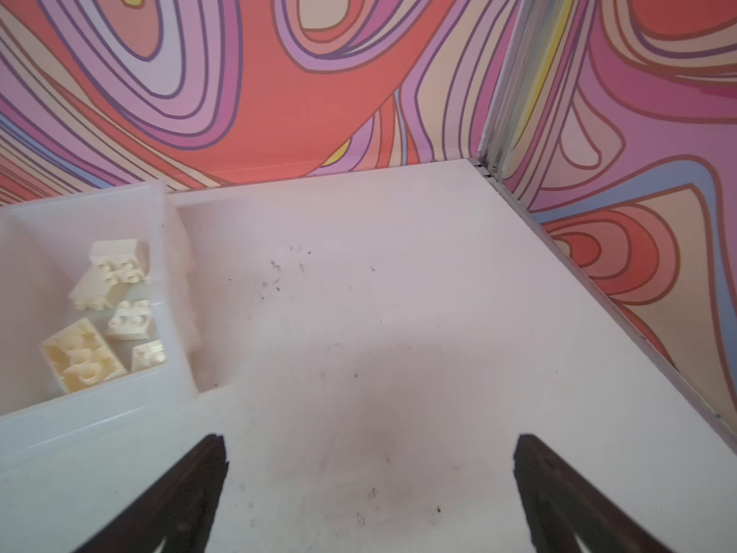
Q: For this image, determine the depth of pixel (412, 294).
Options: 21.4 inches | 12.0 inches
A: 12.0 inches
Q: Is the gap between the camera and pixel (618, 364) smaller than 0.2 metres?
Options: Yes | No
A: No
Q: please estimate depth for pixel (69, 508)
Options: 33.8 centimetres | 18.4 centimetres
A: 18.4 centimetres
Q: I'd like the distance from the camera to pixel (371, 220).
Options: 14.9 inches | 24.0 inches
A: 14.9 inches
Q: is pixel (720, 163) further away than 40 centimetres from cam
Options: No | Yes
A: No
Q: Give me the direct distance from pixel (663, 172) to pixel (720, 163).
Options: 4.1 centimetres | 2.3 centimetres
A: 4.1 centimetres
